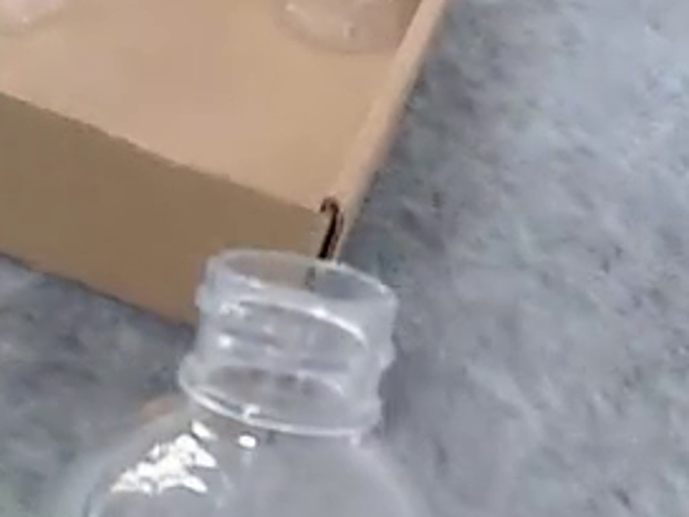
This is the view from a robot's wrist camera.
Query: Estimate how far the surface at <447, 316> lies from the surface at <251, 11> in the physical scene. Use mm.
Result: 120 millimeters or so.
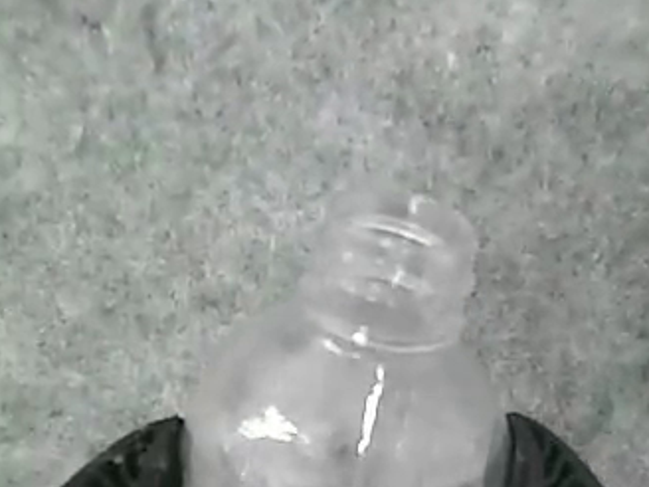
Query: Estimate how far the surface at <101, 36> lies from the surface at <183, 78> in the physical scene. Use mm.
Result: 15 millimeters or so.
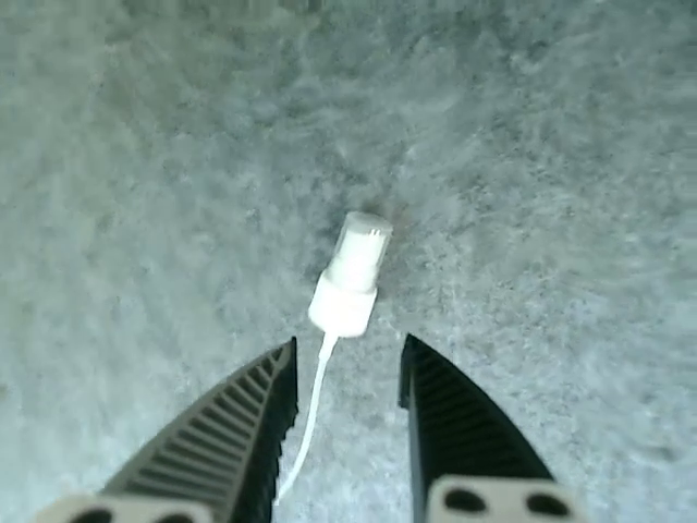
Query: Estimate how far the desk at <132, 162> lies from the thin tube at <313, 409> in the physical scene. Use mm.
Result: 128 millimeters or so.
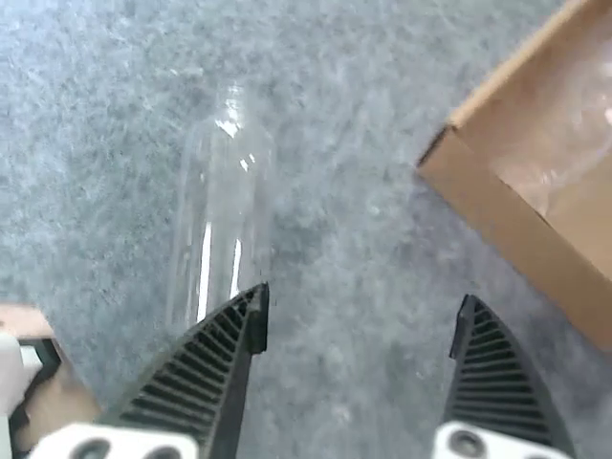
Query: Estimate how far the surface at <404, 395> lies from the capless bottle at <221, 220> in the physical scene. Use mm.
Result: 125 millimeters or so.
